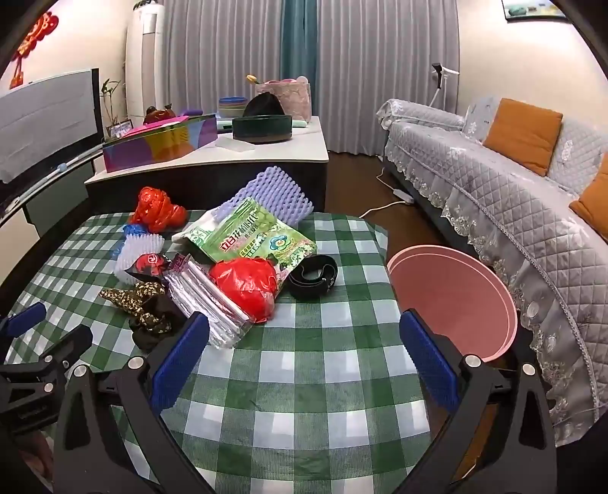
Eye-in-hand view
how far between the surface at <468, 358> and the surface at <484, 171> Approximately 764 millimeters.
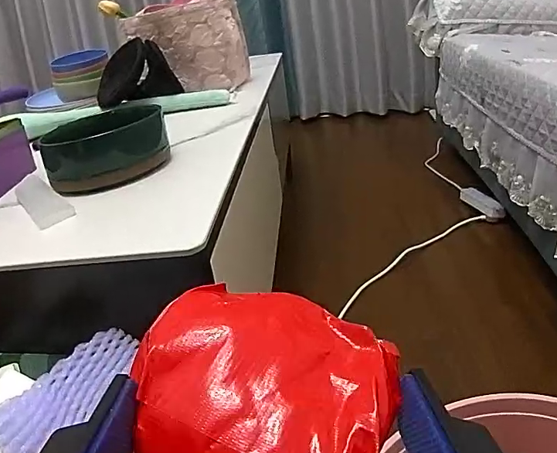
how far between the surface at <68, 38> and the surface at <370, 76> Approximately 1441 millimeters.
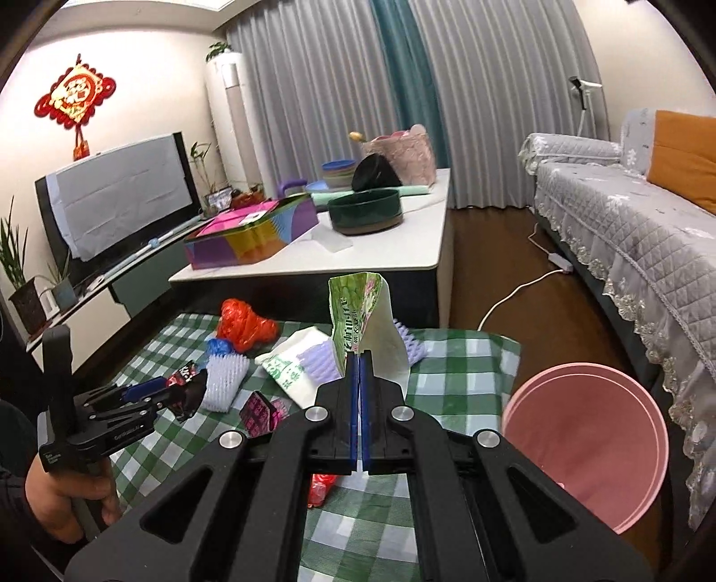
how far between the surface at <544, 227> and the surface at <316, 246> Approximately 1374 millimeters.
